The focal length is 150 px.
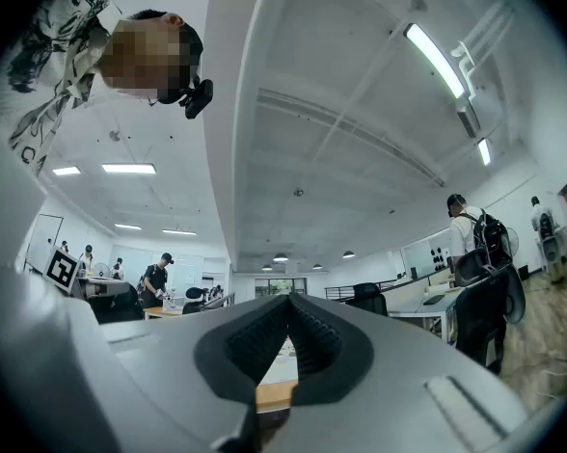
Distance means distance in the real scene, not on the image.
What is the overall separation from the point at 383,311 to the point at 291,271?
579.6 centimetres

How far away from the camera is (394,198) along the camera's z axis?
13.664 ft

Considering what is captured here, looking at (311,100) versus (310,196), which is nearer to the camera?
(311,100)

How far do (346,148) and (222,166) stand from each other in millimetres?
2528

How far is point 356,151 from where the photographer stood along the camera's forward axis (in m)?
2.651

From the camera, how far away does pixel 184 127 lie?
2080 mm

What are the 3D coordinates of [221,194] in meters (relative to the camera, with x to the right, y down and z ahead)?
(-0.704, -0.364, 1.562)

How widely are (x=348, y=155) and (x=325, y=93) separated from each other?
1.535 m

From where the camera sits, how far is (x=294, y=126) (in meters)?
2.209

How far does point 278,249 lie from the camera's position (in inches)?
288.45

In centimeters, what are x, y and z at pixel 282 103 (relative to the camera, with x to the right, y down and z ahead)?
(-2.7, -172.3, 168.3)

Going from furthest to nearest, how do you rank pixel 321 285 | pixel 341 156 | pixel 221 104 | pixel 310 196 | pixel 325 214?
pixel 321 285
pixel 325 214
pixel 310 196
pixel 341 156
pixel 221 104

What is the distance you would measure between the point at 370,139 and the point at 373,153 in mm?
579

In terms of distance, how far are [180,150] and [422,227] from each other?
732.5 centimetres

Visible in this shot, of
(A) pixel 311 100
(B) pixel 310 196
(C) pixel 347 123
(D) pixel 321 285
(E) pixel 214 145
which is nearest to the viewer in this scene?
(E) pixel 214 145

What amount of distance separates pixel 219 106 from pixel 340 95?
1757 millimetres

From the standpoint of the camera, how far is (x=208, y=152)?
102.9cm

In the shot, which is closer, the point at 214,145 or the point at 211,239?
the point at 214,145

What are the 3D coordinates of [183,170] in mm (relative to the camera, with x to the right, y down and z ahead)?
(-2442, -1366, 3042)

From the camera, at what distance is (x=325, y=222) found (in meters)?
5.611

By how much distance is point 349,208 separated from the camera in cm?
477.4

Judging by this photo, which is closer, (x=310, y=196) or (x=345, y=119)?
(x=345, y=119)

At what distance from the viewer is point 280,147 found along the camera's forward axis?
263.8 centimetres
